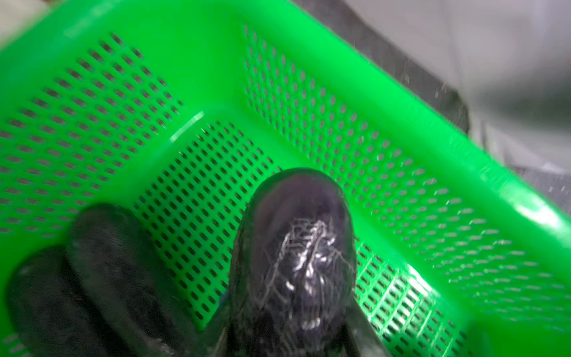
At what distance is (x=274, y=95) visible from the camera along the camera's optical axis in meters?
0.15

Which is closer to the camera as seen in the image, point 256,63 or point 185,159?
point 256,63

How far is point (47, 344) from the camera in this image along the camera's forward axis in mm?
133

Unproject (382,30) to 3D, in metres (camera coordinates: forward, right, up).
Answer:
(0.228, 0.101, 0.145)

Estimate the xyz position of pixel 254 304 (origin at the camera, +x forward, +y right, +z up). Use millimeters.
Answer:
(63, -8, -33)

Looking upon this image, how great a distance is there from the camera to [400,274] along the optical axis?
0.592 ft

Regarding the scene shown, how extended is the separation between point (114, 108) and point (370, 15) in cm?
25.0

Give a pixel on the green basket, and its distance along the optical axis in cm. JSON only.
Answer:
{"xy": [348, 61], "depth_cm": 10.8}

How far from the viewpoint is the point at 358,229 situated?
0.18 meters

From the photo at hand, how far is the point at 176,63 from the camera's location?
0.524 feet

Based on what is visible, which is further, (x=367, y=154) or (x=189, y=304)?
(x=189, y=304)

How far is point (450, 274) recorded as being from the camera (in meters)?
0.16

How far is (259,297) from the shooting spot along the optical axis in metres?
0.06

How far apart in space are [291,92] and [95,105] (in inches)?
4.90

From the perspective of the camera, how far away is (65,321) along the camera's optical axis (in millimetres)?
136

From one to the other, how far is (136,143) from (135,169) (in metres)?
0.02

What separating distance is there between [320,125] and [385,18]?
17.6cm

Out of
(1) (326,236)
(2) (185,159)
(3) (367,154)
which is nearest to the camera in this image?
(1) (326,236)
